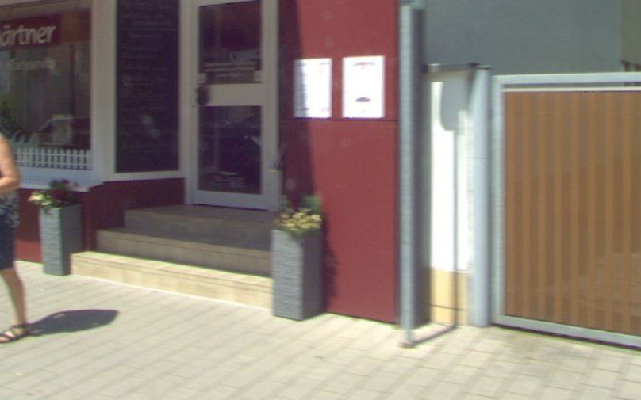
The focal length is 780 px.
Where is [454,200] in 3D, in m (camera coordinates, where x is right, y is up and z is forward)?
(0.92, 0.01, 5.51)

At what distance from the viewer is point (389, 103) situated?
213 inches

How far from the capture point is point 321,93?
18.9 ft

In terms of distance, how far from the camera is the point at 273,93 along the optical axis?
7.27 meters

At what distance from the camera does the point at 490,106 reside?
5363 mm

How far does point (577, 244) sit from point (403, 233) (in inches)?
43.6

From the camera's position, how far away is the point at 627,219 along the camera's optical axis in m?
5.04

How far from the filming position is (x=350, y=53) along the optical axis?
5.55 meters

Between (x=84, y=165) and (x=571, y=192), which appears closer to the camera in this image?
(x=571, y=192)

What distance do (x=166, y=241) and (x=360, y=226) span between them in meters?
2.00

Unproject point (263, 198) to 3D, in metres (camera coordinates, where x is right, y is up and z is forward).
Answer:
(-0.54, 0.02, 7.42)

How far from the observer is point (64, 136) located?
780cm

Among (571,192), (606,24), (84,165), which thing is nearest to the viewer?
(571,192)

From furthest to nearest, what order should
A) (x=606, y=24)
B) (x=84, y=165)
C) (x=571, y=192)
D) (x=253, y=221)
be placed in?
(x=606, y=24) → (x=84, y=165) → (x=253, y=221) → (x=571, y=192)

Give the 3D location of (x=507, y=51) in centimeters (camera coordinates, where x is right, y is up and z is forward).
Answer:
(175, 134, 735)

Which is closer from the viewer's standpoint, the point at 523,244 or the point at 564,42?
the point at 523,244

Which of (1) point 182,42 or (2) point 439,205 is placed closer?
(2) point 439,205

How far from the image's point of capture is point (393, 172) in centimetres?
548

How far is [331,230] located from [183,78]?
2822 millimetres

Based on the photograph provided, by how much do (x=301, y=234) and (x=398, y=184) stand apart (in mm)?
766

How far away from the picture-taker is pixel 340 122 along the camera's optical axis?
571 cm

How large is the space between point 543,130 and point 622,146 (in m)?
0.52

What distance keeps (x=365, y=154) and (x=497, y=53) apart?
7.19ft
